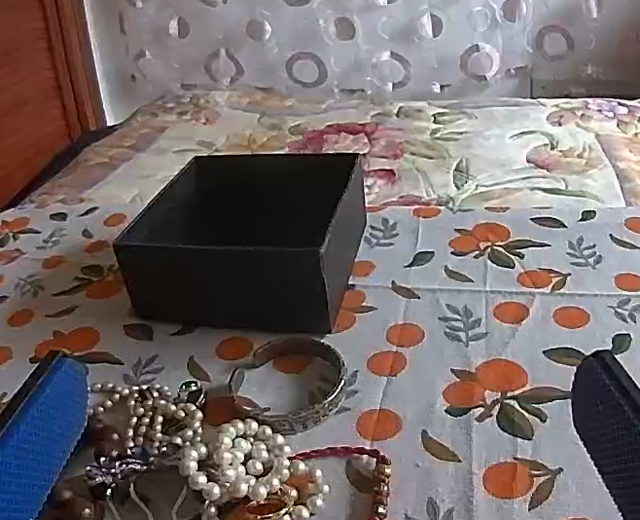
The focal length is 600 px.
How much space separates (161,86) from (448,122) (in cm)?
144.7

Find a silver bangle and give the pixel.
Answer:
(304,383)

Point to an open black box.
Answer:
(246, 241)

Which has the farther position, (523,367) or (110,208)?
(110,208)

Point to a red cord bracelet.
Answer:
(343,500)

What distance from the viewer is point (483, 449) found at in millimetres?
253

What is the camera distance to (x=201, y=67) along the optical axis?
89.37 inches

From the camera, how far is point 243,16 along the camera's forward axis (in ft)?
6.989

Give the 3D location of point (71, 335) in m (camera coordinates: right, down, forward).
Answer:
(-0.157, 0.051, 0.358)

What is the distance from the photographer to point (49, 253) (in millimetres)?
451

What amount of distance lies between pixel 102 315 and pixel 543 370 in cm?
27.0

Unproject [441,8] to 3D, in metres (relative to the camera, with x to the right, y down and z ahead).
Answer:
(0.437, -0.897, 1.989)

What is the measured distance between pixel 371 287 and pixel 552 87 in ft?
6.502

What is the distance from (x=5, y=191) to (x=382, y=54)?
145.9 centimetres

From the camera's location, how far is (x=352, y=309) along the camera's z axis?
35.4cm

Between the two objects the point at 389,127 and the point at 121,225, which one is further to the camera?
the point at 389,127

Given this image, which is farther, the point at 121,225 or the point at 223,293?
the point at 121,225

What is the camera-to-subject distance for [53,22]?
127.6 centimetres

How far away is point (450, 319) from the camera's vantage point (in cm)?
33.4

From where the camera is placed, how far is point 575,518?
21.3 cm
